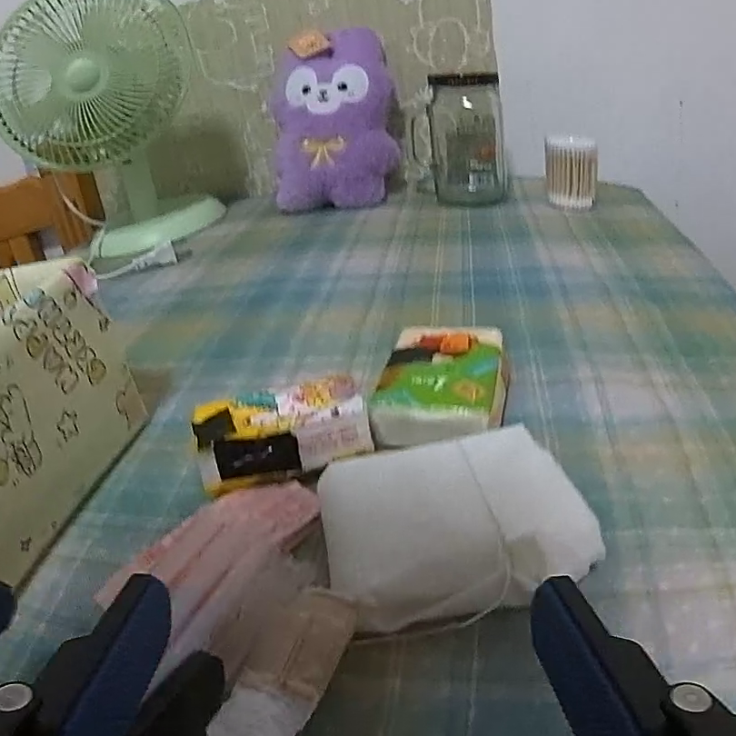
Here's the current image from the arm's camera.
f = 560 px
Input: To be at the purple plush, must the white cloth at (442, 530) go farther from the camera or closer to it?
Output: farther
Input: Would a 4.3 cm gap between the fingers be wide enough for the white cloth at (442, 530)? (yes/no)
Output: No.
Input: To be placed on the white cloth at (442, 530), does the purple plush have to go down or up in the frame?
Output: down
